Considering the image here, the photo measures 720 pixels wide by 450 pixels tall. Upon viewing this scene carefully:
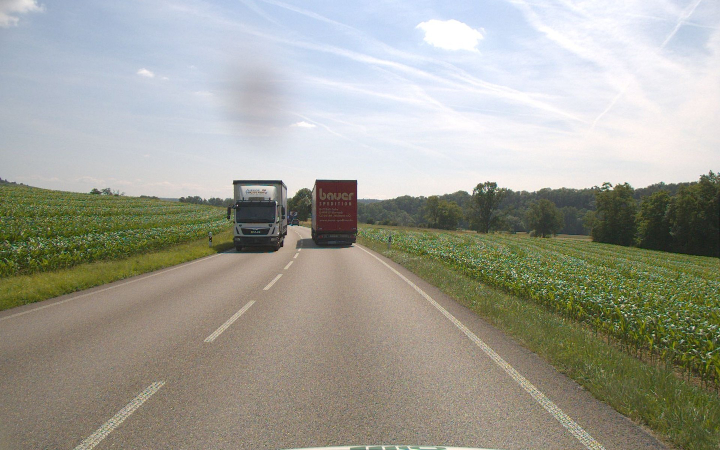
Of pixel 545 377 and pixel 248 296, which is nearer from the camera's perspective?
pixel 545 377

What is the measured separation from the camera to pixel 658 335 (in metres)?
10.5

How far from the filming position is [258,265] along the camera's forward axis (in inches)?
841

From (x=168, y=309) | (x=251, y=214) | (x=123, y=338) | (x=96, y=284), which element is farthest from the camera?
(x=251, y=214)

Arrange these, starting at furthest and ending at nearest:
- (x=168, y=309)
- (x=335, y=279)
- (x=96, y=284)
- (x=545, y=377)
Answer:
(x=335, y=279)
(x=96, y=284)
(x=168, y=309)
(x=545, y=377)

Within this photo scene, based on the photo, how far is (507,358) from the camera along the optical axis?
693 cm

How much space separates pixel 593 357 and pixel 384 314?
14.0ft

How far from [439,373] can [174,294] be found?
8.21 meters

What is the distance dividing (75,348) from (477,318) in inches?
232

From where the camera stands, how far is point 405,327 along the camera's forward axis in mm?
8908

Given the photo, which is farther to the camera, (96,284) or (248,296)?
(96,284)

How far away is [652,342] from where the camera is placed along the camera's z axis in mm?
12144

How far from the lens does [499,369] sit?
6418mm

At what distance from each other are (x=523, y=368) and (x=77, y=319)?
6996mm

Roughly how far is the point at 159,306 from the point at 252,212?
2219 centimetres

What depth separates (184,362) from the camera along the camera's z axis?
21.6 ft

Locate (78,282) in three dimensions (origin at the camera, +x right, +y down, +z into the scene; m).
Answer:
(-6.36, 1.28, 13.41)

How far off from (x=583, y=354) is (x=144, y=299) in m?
8.51

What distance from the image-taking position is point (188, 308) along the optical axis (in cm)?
1084

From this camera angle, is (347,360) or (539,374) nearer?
(539,374)

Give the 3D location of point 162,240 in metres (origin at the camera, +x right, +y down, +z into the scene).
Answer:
(-10.52, 0.96, 31.39)

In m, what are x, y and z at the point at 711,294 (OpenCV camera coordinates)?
(11.64, 2.35, 20.37)

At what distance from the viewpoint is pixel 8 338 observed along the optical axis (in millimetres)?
7961
